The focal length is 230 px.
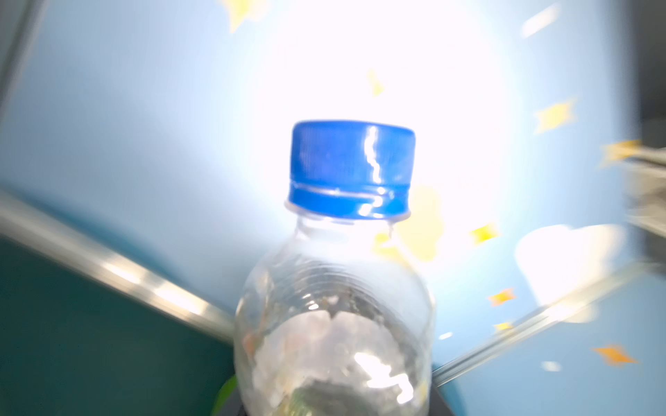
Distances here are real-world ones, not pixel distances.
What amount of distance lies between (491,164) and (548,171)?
4.90 inches

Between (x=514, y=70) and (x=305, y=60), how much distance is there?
0.31 meters

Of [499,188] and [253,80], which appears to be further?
[499,188]

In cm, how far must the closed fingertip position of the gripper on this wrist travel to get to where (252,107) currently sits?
33.1

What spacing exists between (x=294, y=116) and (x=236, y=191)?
15.6 cm

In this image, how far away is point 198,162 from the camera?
0.36 meters

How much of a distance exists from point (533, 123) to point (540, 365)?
0.66 meters

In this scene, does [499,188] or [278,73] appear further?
[499,188]

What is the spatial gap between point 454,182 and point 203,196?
1.493ft

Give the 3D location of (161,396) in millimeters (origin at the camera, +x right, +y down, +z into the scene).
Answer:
(-303, 286, 419)

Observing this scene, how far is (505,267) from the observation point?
1.883 feet

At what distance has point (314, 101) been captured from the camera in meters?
0.33

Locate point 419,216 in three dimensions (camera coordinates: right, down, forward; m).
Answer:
(0.184, -0.018, 0.466)

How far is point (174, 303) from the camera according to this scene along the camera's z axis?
18.59 inches

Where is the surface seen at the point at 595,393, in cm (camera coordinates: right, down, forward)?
(66.8, 38.8, 57.7)

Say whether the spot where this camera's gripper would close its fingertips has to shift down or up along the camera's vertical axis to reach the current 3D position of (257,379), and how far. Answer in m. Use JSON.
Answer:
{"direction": "up", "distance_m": 0.017}

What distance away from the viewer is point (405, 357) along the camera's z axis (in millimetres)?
57

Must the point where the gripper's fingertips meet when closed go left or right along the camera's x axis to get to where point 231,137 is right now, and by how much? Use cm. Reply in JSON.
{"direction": "left", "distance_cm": 14.4}

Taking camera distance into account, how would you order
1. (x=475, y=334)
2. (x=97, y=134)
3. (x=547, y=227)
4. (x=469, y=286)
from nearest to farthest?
(x=97, y=134) → (x=547, y=227) → (x=469, y=286) → (x=475, y=334)

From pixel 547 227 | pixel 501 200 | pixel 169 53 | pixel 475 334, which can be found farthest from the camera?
pixel 475 334

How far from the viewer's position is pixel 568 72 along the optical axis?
0.35 m

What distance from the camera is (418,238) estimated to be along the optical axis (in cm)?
49.6

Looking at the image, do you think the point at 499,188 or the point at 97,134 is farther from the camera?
the point at 499,188

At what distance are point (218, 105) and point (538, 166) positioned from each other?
1.832ft

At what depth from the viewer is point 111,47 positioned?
279 mm

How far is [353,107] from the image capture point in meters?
0.34

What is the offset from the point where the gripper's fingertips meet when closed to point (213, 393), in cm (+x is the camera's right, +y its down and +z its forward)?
(-24.0, 27.7, 39.4)
